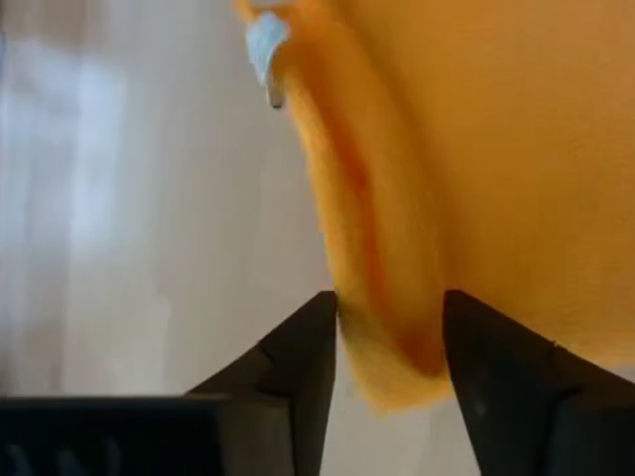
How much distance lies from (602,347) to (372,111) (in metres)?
0.095

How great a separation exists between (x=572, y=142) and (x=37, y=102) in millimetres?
301

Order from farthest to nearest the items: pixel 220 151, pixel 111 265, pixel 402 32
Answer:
1. pixel 111 265
2. pixel 220 151
3. pixel 402 32

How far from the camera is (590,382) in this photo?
0.058 metres

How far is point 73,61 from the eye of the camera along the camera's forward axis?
10.04 inches

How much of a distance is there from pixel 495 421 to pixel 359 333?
45 millimetres

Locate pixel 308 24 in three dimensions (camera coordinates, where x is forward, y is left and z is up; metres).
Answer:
(0.137, 0.003, 0.068)

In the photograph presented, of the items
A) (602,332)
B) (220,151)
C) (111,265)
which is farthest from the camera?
(111,265)

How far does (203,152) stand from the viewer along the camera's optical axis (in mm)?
204

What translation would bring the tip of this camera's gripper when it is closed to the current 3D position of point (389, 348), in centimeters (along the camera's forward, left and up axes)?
(0.6, -0.1, -1.0)

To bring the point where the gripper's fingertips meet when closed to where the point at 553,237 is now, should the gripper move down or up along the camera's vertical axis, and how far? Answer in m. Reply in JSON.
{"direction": "up", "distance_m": 0.020}

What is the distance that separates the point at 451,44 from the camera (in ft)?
0.426

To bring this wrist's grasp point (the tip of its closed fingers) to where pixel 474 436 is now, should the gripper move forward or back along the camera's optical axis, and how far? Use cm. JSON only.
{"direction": "back", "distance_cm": 2.3}

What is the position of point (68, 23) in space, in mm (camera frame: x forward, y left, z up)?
(254, 142, 123)

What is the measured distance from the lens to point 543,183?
0.391 ft

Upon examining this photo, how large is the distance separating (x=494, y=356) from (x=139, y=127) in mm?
212

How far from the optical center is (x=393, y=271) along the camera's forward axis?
117mm

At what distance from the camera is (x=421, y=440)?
0.153m

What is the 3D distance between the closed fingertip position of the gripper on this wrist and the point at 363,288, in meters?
0.011

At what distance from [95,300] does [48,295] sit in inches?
2.13

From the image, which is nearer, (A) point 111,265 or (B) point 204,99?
(B) point 204,99

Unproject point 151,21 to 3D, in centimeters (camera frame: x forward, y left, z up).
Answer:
(21.6, 8.1, 10.6)

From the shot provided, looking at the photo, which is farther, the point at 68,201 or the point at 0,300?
the point at 0,300

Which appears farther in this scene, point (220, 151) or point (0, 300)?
point (0, 300)

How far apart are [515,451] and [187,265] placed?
178 millimetres

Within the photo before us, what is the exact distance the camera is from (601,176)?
0.366ft

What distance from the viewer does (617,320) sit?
4.40 inches
